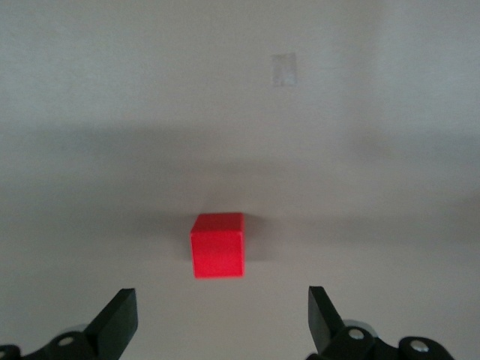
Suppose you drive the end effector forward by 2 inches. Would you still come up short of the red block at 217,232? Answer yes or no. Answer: Yes.
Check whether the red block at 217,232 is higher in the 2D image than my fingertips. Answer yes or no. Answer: Yes.
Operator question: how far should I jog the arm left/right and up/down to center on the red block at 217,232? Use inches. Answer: Left by 0.5 inches; up by 0.3 inches.
